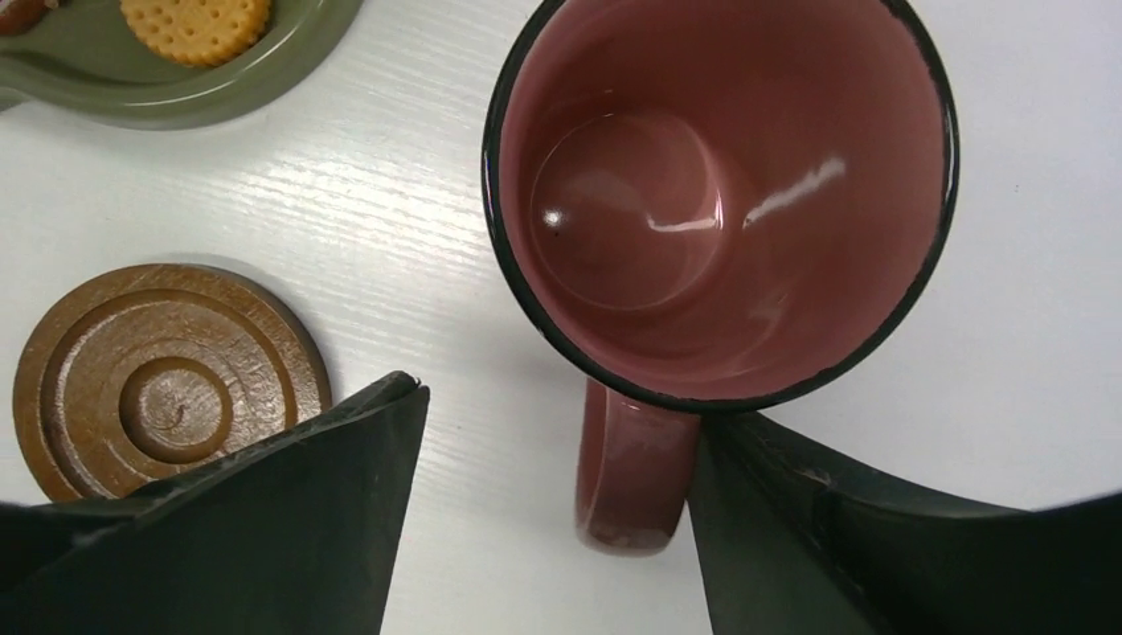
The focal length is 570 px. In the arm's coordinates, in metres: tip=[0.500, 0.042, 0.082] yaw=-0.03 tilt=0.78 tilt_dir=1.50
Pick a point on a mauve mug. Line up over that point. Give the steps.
Mauve mug: at (723, 132)
Where the gripper would land: (540, 344)
Gap right in the image ≈ 0.047 m
Gap up in the image ≈ 0.066 m
Image right, in the arm's axes = (cos(yaw), sin(yaw)) = (cos(-0.03), sin(-0.03)) = (1.000, -0.030)
Image up, in the arm's axes = (-sin(yaw), cos(yaw)) = (0.030, 1.000)
Move = gap right × image right + gap up × image up = 0.047 × (1.000, -0.030) + 0.066 × (0.030, 1.000) = (0.049, 0.065) m
Target = tip + move = (0.500, 0.042) + (0.049, 0.065) = (0.549, 0.107) m
Length of the move = √(0.049² + 0.065²) = 0.081 m
Lined up already (within 0.02 m)? 0.081 ≥ 0.02, so no
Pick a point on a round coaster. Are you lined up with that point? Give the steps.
Round coaster: at (173, 371)
Where the gripper would land: (540, 344)
Gap right in the image ≈ -0.138 m
Gap up in the image ≈ -0.010 m
Image right, in the arm's axes = (cos(yaw), sin(yaw)) = (cos(-0.03), sin(-0.03)) = (1.000, -0.030)
Image up, in the arm's axes = (-sin(yaw), cos(yaw)) = (0.030, 1.000)
Move = gap right × image right + gap up × image up = -0.138 × (1.000, -0.030) + (-0.010) × (0.030, 1.000) = (-0.138, -0.006) m
Target = tip + move = (0.500, 0.042) + (-0.138, -0.006) = (0.362, 0.036) m
Length of the move = √((-0.138)² + (-0.006)²) = 0.138 m
Lined up (within 0.02 m)? 0.138 ≥ 0.02, so no
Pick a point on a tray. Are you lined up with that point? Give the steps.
Tray: at (80, 66)
Where the gripper would land: (540, 344)
Gap right in the image ≈ -0.162 m
Gap up in the image ≈ 0.097 m
Image right, in the arm's axes = (cos(yaw), sin(yaw)) = (cos(-0.03), sin(-0.03)) = (1.000, -0.030)
Image up, in the arm's axes = (-sin(yaw), cos(yaw)) = (0.030, 1.000)
Move = gap right × image right + gap up × image up = -0.162 × (1.000, -0.030) + 0.097 × (0.030, 1.000) = (-0.159, 0.102) m
Target = tip + move = (0.500, 0.042) + (-0.159, 0.102) = (0.341, 0.144) m
Length of the move = √((-0.159)² + 0.102²) = 0.189 m
Lined up (within 0.02 m)? 0.189 ≥ 0.02, so no
